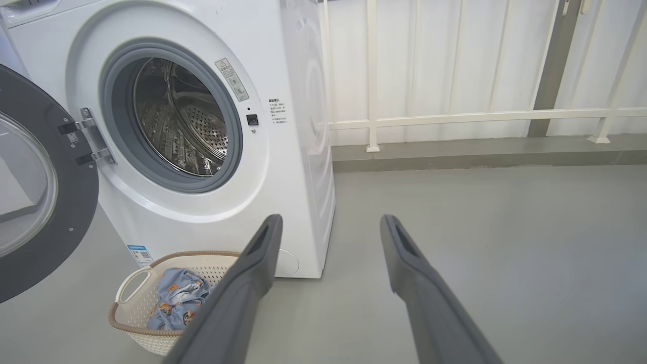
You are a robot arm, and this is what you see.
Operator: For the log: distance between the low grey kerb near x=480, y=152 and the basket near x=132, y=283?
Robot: 1.442 m
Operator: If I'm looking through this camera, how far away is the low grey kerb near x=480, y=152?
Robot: 1.221 m
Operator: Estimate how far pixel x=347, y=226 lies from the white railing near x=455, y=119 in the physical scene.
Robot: 0.786 m
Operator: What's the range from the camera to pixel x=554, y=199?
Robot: 0.898 m
